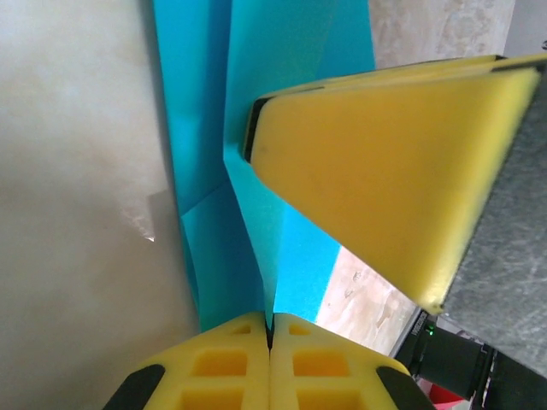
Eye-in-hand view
Prompt: the 3d offset from hand to the creased teal paper sheet at pixel [257, 256] in hand frame
[cm] Just the number. Positive means left and down and forward.
Response: [0.4, -2.0, 0.7]

